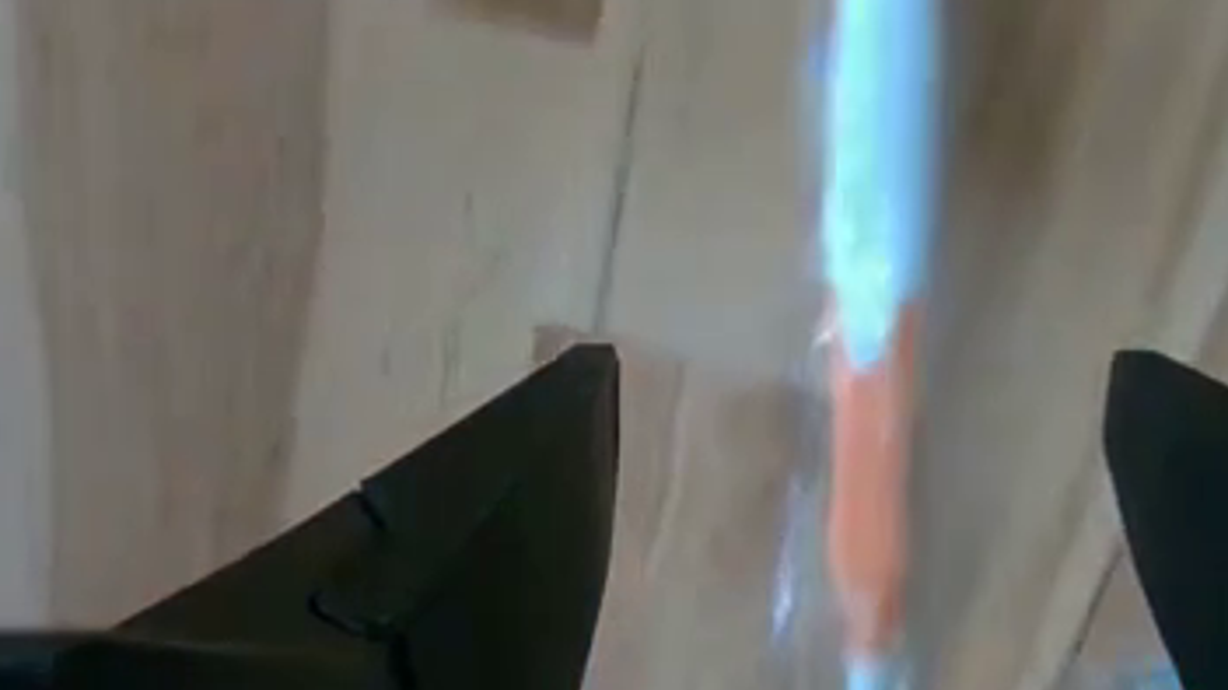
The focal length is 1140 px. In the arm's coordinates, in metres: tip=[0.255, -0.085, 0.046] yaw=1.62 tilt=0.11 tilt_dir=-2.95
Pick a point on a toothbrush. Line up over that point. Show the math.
Toothbrush: at (879, 106)
Spot straight below the gripper: (841, 281)
Gap right in the image ≈ 0.005 m
Gap up in the image ≈ 0.024 m
Image right, in the arm's axes = (cos(yaw), sin(yaw)) = (cos(1.62), sin(1.62)) = (-0.049, 0.999)
Image up, in the arm's axes = (-sin(yaw), cos(yaw)) = (-0.999, -0.049)
Move = gap right · image right + gap up · image up = 0.005 · (-0.049, 0.999) + 0.024 · (-0.999, -0.049) = (-0.024, 0.004) m
Goal = tip + move = (0.255, -0.085) + (-0.024, 0.004) = (0.231, -0.081) m
Length of the move = √((-0.024)² + 0.004²) = 0.024 m
Lined up before moving (within 0.02 m)? 0.024 ≥ 0.02, so no
